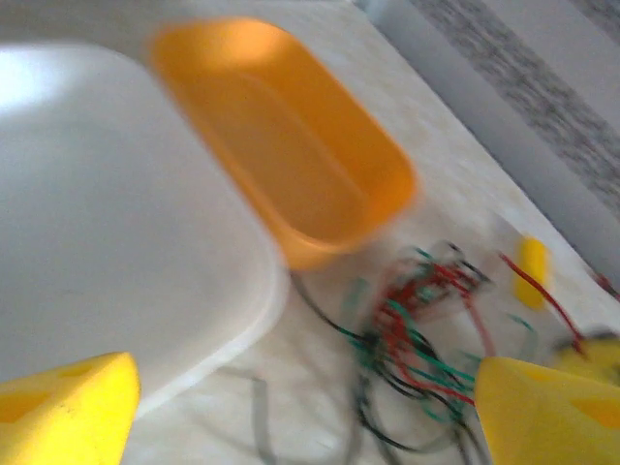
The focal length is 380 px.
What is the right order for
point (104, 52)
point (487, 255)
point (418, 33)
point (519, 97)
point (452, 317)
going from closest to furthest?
point (104, 52)
point (452, 317)
point (487, 255)
point (519, 97)
point (418, 33)

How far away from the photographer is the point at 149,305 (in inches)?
10.17

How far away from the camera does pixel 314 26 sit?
1.775ft

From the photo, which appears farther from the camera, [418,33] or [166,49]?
[418,33]

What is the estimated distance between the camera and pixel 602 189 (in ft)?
1.702

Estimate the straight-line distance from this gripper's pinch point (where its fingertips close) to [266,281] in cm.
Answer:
14.8

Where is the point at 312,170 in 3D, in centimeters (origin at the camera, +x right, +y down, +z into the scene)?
(0.9, -6.5, 38.4)

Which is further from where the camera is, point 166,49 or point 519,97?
point 519,97

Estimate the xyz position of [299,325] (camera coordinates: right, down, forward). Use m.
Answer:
(-0.003, 0.069, 0.297)

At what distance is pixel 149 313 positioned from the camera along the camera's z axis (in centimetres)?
25.6

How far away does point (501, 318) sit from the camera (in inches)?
15.22

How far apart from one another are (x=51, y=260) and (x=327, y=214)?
22.4cm

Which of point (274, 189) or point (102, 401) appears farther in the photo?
point (274, 189)

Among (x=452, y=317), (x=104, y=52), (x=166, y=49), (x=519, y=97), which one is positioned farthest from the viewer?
(x=519, y=97)

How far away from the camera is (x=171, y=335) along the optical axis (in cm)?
25.4

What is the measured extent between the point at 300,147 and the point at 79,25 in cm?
24.6

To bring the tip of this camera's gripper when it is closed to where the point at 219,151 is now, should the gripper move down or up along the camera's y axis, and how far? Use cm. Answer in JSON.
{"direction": "up", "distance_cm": 9.3}

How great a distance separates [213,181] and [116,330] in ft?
0.378

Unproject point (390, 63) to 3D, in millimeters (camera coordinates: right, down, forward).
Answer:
(132, -260, 571)

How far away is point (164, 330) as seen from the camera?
25.4 centimetres

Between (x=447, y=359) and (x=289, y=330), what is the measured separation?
0.148 metres

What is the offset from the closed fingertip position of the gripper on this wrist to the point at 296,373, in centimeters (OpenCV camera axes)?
(-0.6, 6.6, 18.3)

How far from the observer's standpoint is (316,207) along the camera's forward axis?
0.361 m

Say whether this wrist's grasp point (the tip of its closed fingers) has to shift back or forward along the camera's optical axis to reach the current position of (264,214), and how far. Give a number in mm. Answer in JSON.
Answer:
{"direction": "forward", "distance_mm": 167}

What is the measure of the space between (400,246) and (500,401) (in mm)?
304

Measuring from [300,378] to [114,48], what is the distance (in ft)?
1.157

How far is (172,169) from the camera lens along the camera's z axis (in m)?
0.292
